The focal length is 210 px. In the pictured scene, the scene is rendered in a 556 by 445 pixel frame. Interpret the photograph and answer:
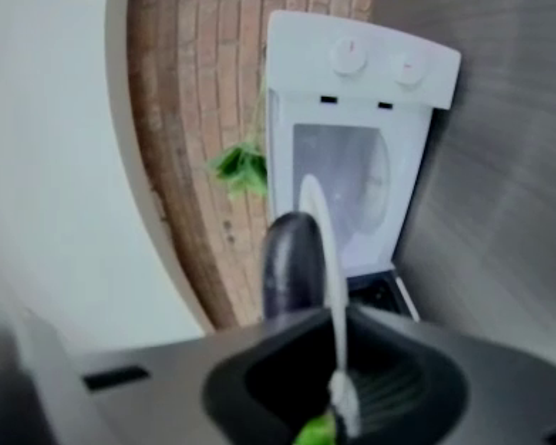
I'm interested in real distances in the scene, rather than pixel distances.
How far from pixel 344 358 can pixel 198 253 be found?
883 millimetres

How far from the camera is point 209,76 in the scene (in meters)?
0.535

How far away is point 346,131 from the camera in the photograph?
48.0 cm

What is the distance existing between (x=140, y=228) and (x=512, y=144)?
85.8 cm

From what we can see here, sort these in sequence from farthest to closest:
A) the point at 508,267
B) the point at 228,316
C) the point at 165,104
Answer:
the point at 228,316 > the point at 165,104 > the point at 508,267

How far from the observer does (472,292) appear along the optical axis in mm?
199

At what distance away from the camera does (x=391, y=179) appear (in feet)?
1.037

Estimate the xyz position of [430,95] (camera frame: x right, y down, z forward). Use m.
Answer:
(0.181, -0.159, 0.192)

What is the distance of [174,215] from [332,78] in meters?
0.754

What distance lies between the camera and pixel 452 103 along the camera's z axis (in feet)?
0.660

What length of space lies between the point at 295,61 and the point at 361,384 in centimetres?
26.6

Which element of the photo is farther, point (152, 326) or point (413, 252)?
point (152, 326)

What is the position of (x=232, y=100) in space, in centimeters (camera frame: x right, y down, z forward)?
(-14.4, -34.4, 57.4)

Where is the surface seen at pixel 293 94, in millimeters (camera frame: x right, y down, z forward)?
(12, -150, 229)

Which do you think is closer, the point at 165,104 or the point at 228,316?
the point at 165,104

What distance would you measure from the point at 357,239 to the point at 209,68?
0.606 m

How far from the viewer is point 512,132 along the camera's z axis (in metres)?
0.123

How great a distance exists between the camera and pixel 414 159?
0.279 m

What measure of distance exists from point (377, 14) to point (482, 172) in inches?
19.52

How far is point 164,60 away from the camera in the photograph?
0.506m

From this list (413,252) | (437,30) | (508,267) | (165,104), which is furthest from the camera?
(165,104)

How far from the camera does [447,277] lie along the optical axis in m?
0.249

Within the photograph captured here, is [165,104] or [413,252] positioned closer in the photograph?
[413,252]
